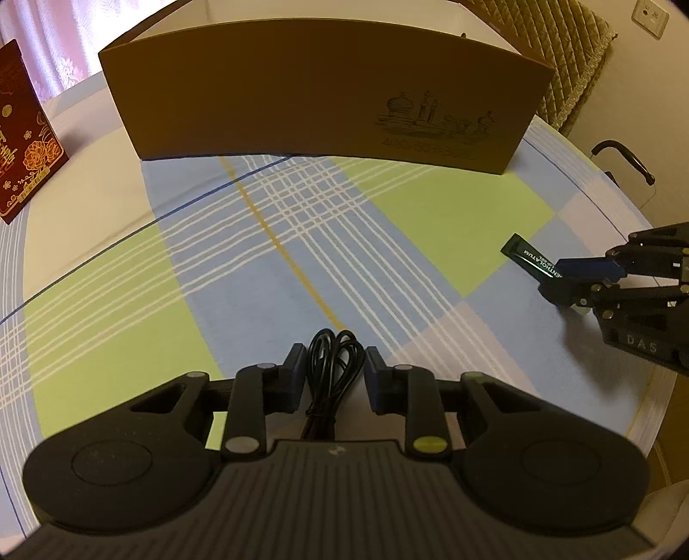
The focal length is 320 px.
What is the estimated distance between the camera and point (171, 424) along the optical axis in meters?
0.062

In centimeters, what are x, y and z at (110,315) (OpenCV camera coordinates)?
(-15.2, 2.7, 17.4)

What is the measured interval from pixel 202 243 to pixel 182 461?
0.177 metres

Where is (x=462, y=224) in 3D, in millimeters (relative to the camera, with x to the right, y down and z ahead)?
(93, -39, 226)

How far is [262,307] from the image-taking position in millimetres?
185

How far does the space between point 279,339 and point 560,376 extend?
0.600 ft

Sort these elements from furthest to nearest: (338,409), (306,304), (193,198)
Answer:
(193,198), (306,304), (338,409)

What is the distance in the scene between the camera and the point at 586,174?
281 millimetres

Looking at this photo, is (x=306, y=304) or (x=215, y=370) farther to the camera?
(x=306, y=304)

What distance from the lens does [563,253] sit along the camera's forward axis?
0.219 metres

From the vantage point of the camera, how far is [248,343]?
0.570 feet

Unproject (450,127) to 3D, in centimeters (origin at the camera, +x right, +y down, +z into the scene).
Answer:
(8.7, -11.5, 21.9)

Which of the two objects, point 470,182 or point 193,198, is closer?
point 193,198

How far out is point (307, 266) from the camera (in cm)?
20.1

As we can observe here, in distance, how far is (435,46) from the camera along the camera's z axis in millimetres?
160

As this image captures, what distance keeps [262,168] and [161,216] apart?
0.294ft

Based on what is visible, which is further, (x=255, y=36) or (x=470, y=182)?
(x=470, y=182)

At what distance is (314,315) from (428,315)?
0.068 meters

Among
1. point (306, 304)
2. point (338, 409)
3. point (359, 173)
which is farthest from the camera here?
point (359, 173)

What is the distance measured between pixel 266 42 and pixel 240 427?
0.683ft

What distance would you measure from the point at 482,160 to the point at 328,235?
154 millimetres

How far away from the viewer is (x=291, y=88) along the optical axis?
0.639ft

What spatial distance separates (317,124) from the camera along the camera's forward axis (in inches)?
8.82
